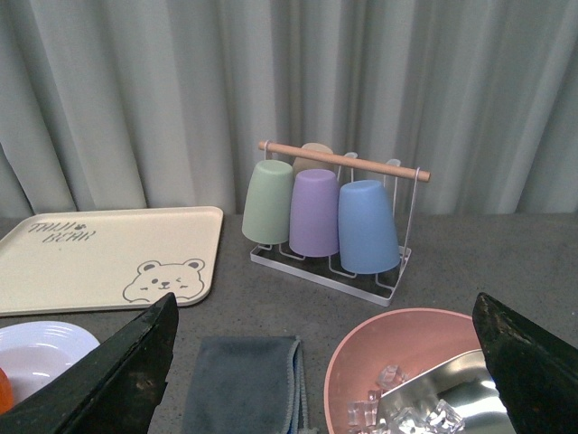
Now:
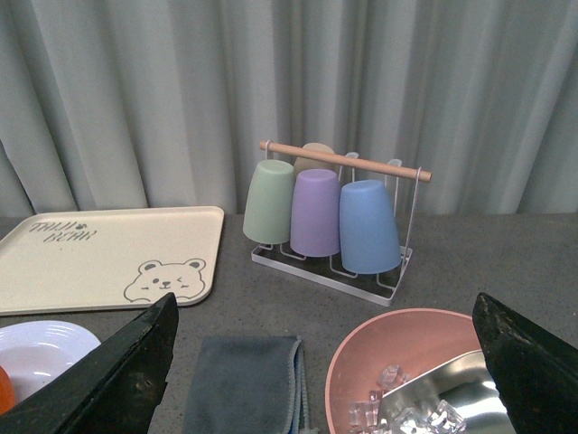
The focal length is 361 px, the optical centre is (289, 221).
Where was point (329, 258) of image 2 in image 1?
[328, 258]
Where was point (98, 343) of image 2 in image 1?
[98, 343]
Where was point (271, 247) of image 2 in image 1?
[270, 247]
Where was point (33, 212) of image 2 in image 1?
[32, 212]
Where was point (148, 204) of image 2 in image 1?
[147, 205]
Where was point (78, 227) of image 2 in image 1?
[77, 227]
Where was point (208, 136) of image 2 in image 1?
[207, 136]
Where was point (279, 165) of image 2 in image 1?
[278, 166]
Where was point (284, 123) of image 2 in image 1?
[283, 123]
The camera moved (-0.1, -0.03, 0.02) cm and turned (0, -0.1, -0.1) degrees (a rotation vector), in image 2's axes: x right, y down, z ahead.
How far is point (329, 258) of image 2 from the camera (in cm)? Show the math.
In image 1: (328, 258)
Lens distortion: small
With the camera's turn undone = (328, 258) rotated by (0, 0.1, 0.1) degrees = (329, 258)
Parallax in x = 329 - 329 = 0 px, too small to triangulate
Depth ~ 57.9 cm
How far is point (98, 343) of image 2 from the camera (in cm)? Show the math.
In image 1: (98, 343)
Lens distortion: small
With the camera's turn undone = (98, 343) rotated by (0, 0.1, 0.1) degrees = (99, 343)
Parallax in x = 99 - 98 = 1 px, too small to triangulate
Depth ~ 41.8 cm
